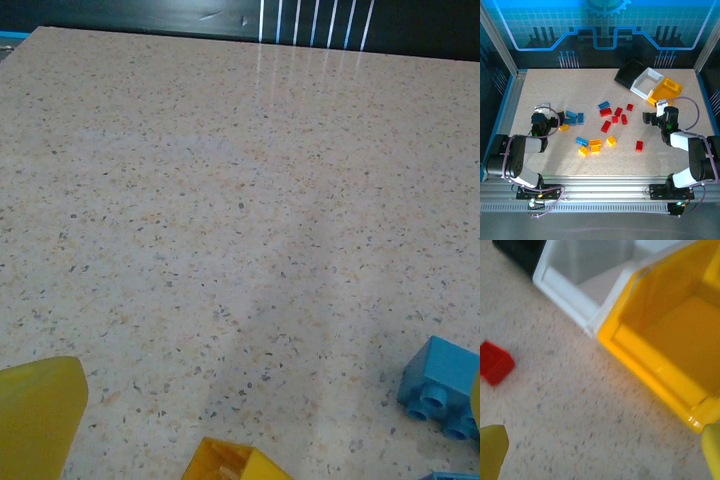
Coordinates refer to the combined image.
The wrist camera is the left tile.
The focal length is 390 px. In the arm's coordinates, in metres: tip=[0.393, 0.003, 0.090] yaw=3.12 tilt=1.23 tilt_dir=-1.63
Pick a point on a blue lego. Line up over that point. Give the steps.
Blue lego: pixel (442, 385)
Where the gripper would land: (261, 452)
Error right in the image ≈ 0.068 m
Error up in the image ≈ 0.021 m
Image right, in the arm's axes = (cos(yaw), sin(yaw)) = (cos(3.12), sin(3.12)) = (-1.000, 0.022)
Image up, in the arm's axes = (-sin(yaw), cos(yaw)) = (-0.022, -1.000)
Move = error right × image right + error up × image up = 0.068 × (-1.000, 0.022) + 0.021 × (-0.022, -1.000) = (-0.068, -0.020) m
New position = tip + move = (0.393, 0.003) + (-0.068, -0.020) = (0.325, -0.017) m
Length of the move = √((-0.068)² + (-0.020)²) = 0.071 m
Lined up to begin with (within 0.02 m)? 0.071 ≥ 0.02, so no
